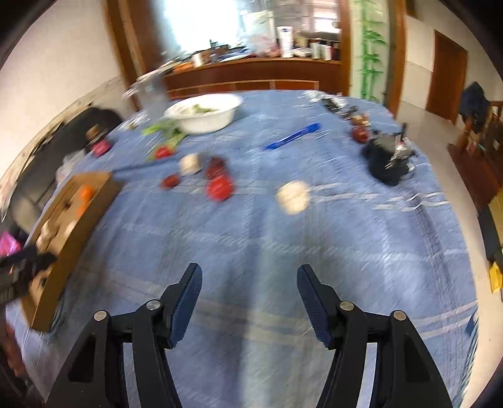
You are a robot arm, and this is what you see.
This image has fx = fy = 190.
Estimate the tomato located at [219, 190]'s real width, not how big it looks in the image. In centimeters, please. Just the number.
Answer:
3.2
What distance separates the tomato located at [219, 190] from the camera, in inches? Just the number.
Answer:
8.7
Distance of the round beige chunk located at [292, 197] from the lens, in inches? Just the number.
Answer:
7.7
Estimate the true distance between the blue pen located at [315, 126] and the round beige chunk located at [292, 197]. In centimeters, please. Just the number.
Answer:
20.7
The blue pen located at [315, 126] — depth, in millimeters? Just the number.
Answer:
318
